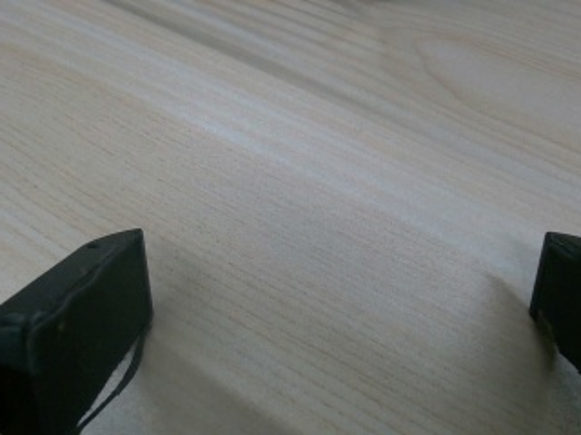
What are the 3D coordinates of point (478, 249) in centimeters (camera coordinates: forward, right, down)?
(10.3, 5.0, 0.8)

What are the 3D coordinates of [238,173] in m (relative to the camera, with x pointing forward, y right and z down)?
(0.116, -0.015, -0.013)

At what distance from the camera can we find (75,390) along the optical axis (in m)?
0.061

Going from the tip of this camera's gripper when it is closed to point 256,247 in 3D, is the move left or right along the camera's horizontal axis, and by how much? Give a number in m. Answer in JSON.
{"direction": "left", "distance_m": 0.022}

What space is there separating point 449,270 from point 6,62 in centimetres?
16.1

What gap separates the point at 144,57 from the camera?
0.458 feet

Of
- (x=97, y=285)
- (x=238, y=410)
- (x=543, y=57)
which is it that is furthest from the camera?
(x=543, y=57)

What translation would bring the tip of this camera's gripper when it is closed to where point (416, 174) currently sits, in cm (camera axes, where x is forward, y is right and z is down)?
(0.2, 2.4, -1.9)

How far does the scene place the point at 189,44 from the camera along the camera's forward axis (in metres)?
0.142

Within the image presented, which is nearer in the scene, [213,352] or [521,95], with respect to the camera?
[213,352]

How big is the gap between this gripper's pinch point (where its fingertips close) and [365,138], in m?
0.034

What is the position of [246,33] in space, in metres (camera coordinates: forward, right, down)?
(0.144, -0.016, -0.067)

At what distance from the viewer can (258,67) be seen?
0.136 m

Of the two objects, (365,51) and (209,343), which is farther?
(365,51)

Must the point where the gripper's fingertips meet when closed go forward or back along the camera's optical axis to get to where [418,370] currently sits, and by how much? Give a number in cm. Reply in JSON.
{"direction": "back", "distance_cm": 2.2}

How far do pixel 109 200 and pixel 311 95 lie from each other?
0.070 meters

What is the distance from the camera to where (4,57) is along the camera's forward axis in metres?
0.142

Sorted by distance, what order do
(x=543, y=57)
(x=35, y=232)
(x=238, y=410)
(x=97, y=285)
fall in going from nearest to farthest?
(x=97, y=285), (x=238, y=410), (x=35, y=232), (x=543, y=57)

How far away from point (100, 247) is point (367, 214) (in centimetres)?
6.7

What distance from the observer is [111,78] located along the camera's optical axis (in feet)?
0.443

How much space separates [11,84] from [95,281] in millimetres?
109

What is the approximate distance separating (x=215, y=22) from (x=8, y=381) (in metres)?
0.133

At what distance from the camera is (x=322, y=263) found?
10.3cm

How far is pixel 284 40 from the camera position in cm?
14.2

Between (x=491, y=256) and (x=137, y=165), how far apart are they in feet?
0.338

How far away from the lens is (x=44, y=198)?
0.114m
